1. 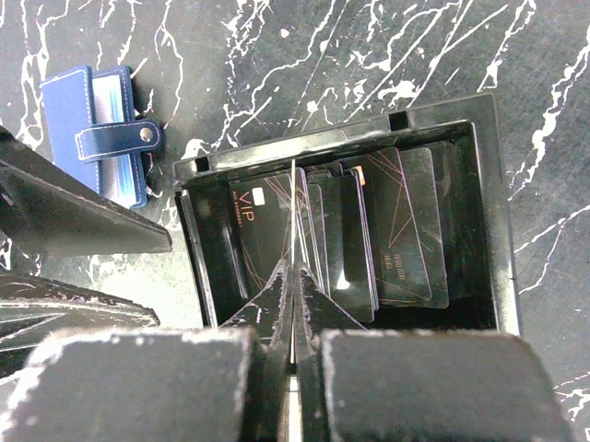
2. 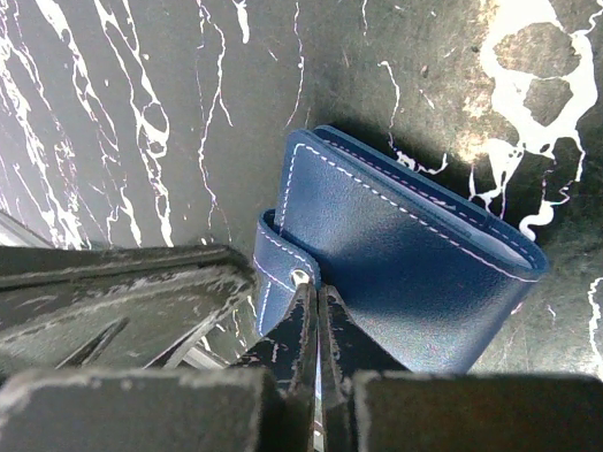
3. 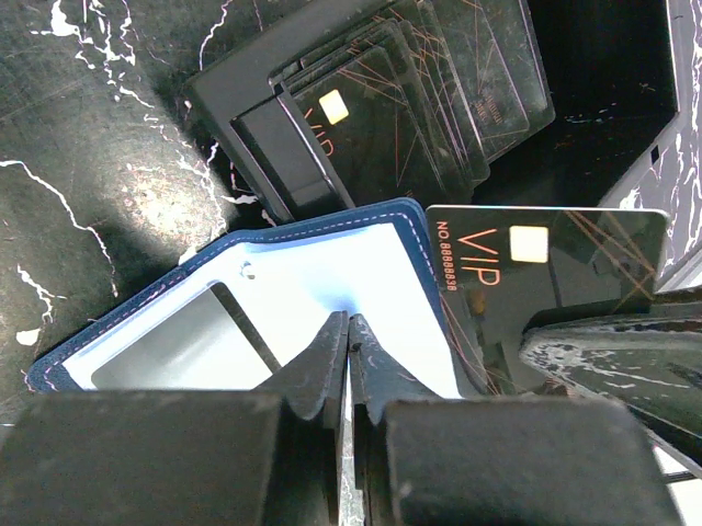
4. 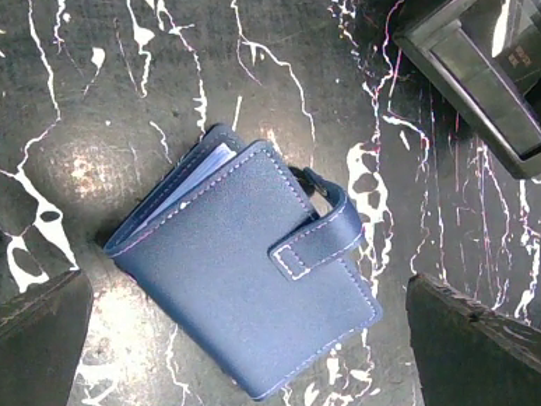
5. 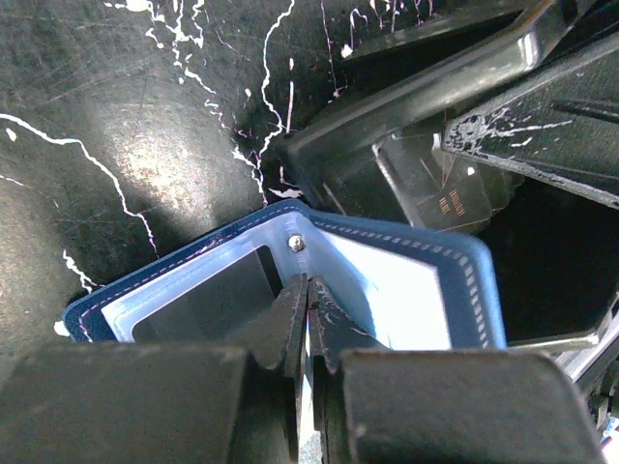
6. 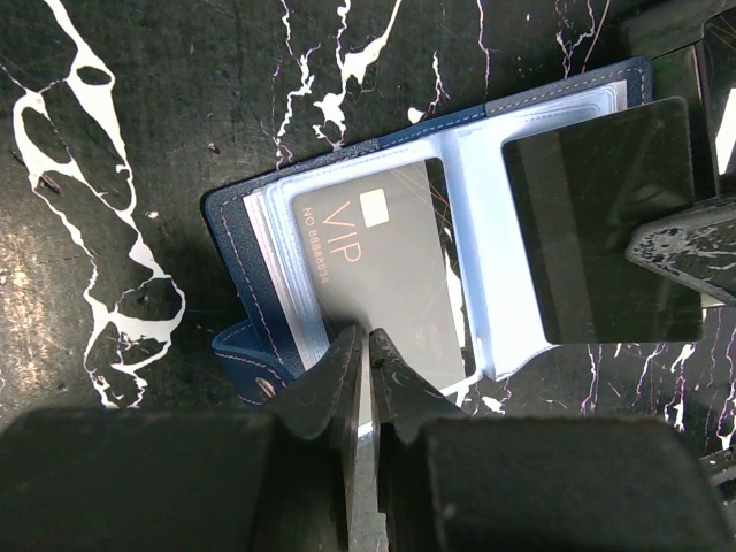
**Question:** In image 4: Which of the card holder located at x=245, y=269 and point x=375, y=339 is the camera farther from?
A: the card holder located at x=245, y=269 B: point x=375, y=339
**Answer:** B: point x=375, y=339

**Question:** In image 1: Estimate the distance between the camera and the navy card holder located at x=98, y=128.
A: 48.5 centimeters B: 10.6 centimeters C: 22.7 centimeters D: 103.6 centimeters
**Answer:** C: 22.7 centimeters

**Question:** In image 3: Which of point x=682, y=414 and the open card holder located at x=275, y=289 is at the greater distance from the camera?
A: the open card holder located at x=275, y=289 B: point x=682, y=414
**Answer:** A: the open card holder located at x=275, y=289

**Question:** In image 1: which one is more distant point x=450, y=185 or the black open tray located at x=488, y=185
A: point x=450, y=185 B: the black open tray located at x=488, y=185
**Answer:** A: point x=450, y=185

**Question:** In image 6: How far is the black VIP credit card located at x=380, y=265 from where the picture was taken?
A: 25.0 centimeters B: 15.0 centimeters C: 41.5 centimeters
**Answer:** B: 15.0 centimeters

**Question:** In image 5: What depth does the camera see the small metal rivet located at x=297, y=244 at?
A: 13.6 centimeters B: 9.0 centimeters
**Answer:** A: 13.6 centimeters

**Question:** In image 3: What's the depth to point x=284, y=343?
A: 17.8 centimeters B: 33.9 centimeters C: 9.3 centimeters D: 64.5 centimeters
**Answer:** A: 17.8 centimeters

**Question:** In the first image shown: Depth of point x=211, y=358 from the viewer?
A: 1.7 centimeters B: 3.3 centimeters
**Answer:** B: 3.3 centimeters

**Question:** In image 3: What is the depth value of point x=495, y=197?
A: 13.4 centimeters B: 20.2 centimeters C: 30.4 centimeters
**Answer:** B: 20.2 centimeters

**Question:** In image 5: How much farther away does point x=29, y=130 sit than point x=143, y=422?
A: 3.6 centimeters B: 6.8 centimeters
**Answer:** B: 6.8 centimeters

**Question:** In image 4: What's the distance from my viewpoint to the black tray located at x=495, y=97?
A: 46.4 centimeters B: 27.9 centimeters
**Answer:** B: 27.9 centimeters

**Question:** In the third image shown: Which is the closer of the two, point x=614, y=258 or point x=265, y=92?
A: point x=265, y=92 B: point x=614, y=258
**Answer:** B: point x=614, y=258

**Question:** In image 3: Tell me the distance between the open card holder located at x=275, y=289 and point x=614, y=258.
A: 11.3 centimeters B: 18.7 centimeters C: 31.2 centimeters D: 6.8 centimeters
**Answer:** A: 11.3 centimeters

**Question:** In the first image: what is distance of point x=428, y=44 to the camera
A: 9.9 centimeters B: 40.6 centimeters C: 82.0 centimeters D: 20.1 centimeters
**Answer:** D: 20.1 centimeters

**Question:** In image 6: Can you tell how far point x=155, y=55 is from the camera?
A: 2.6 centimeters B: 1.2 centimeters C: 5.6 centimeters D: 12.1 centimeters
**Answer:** D: 12.1 centimeters

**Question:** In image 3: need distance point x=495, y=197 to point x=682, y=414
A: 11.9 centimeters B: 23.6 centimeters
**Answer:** A: 11.9 centimeters

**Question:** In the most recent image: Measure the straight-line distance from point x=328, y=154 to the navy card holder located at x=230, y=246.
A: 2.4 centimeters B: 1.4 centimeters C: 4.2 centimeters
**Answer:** C: 4.2 centimeters

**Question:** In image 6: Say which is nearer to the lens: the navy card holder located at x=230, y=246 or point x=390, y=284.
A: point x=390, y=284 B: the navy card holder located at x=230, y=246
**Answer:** B: the navy card holder located at x=230, y=246

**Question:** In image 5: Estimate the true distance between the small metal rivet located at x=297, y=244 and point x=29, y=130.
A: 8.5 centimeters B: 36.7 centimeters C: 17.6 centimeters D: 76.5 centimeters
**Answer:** A: 8.5 centimeters

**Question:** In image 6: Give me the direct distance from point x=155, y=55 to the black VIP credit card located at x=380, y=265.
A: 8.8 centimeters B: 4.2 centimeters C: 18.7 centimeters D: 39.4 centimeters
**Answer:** A: 8.8 centimeters

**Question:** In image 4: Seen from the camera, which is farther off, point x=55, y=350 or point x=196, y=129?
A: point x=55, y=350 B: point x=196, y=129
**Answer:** B: point x=196, y=129

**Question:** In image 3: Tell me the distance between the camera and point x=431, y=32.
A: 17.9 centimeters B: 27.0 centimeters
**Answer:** A: 17.9 centimeters

